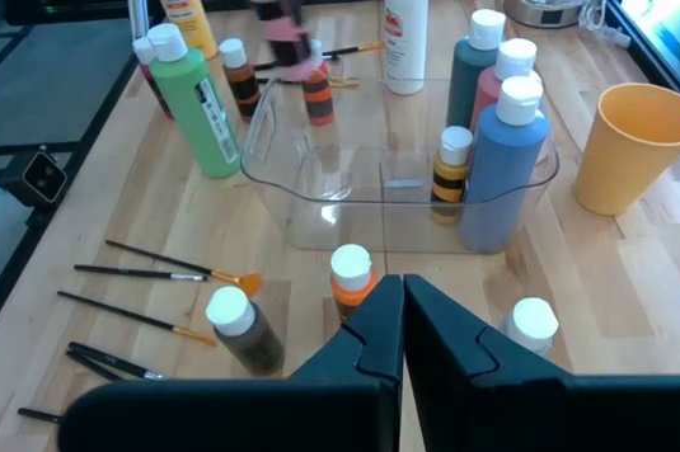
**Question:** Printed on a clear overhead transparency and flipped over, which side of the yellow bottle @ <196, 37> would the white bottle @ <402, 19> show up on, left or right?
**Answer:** left

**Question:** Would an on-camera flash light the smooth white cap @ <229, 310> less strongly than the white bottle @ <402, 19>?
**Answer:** no

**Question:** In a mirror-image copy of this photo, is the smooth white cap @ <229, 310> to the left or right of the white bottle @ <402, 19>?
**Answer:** right

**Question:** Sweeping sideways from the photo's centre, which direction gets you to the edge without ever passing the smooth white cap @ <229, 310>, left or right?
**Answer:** right

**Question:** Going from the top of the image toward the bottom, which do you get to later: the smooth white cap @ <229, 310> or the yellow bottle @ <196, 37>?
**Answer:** the smooth white cap

